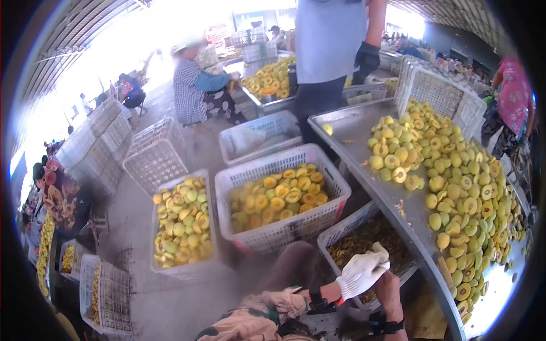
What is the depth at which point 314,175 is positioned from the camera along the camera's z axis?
2.800ft

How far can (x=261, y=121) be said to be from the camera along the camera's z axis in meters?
1.14

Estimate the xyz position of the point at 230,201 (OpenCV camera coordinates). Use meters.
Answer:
(-0.227, 0.164, 0.822)

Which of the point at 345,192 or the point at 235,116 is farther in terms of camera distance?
the point at 235,116

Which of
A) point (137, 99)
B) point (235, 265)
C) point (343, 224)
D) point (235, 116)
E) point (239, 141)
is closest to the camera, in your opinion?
point (343, 224)

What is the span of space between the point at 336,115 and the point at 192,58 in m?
1.05

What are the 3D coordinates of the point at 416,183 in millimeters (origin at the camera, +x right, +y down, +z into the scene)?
(486, 52, 465)

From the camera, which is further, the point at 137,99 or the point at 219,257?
the point at 137,99

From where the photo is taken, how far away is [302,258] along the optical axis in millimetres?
422

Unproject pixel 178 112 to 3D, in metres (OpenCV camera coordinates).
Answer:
(-0.756, -0.422, 1.134)

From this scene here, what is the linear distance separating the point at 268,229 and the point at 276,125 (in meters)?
0.78

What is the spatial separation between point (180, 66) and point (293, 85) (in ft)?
2.67

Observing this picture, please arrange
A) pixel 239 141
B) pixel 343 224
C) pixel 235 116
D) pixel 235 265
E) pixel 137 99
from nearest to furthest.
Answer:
pixel 343 224 < pixel 235 265 < pixel 239 141 < pixel 235 116 < pixel 137 99

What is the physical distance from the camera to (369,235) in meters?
0.73

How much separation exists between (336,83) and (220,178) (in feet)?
2.27

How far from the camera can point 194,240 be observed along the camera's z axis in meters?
0.58

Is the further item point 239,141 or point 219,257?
point 239,141

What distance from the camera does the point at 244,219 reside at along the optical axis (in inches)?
29.27

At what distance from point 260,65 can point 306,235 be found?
7.242ft

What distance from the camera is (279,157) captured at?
0.83m

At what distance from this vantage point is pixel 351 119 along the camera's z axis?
0.78 metres

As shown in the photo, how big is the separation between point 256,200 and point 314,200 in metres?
0.25

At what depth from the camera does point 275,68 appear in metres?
1.11
